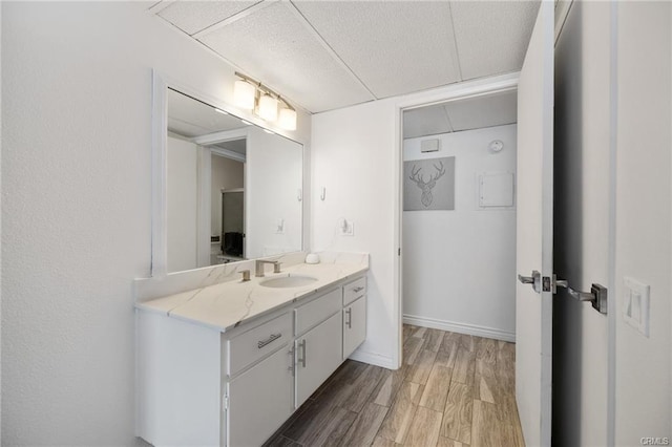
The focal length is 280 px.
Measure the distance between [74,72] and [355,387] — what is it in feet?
7.48

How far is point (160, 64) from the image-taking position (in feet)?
4.47

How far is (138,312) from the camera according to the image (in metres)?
1.27

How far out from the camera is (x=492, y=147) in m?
2.75

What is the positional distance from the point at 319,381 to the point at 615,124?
1.70 metres

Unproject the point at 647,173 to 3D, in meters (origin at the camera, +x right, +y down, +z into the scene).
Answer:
(0.67, -0.11, 0.60)

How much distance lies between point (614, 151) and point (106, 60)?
1834 mm

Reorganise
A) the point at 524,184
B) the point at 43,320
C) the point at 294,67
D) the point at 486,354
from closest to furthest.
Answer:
1. the point at 43,320
2. the point at 524,184
3. the point at 294,67
4. the point at 486,354

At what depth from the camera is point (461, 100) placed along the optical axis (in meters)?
2.01

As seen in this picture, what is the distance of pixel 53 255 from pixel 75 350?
388 millimetres

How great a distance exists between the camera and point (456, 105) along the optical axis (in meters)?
2.29

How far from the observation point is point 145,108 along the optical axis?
131cm

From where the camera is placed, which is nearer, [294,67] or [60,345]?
[60,345]

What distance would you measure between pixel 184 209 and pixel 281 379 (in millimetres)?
1014

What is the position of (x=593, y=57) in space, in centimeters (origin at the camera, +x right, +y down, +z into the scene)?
(82, -53, 89)

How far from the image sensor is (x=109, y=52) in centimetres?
118

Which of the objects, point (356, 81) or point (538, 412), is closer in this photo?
point (538, 412)

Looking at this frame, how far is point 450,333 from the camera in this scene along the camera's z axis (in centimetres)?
296

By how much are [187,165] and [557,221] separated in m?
1.94

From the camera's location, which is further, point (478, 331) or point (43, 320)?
point (478, 331)

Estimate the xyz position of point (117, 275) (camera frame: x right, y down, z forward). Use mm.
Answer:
(-956, 227, 1213)

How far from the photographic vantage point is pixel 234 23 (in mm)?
1376

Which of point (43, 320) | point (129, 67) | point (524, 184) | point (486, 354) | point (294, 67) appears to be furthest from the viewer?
point (486, 354)
